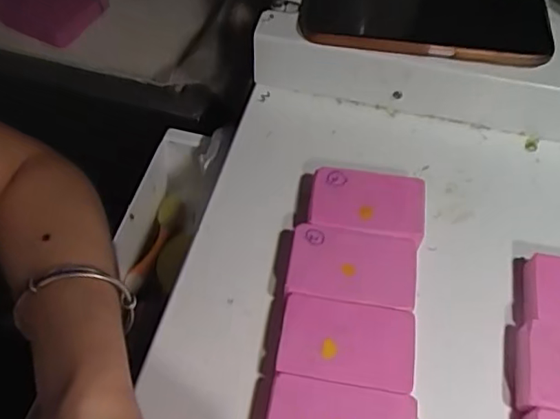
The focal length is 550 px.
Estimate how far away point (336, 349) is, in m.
0.27
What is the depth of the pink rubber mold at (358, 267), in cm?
31.2
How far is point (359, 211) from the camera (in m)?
0.32
